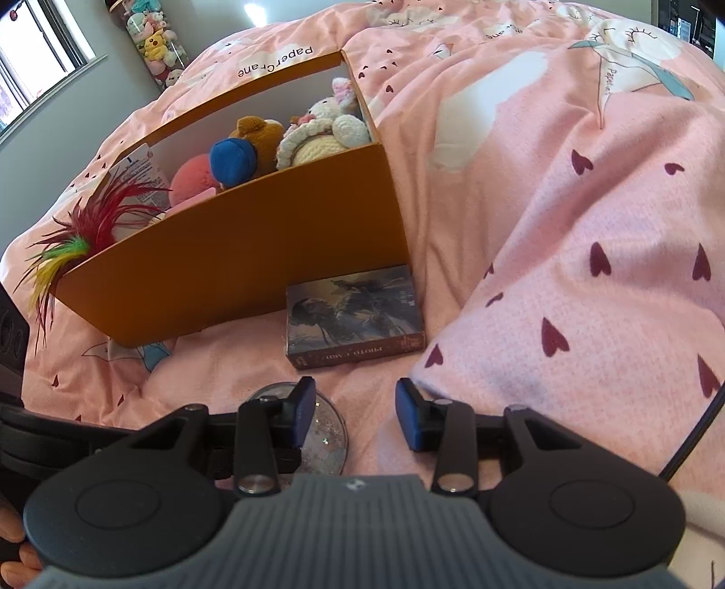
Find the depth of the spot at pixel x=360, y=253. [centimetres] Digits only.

23.2

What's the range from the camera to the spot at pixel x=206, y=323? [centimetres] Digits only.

28.0

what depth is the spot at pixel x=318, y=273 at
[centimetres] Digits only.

24.5

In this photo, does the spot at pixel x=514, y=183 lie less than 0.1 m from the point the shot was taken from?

nope

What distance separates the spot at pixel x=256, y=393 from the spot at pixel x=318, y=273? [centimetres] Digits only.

9.7

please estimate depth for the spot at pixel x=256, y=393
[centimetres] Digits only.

22.8

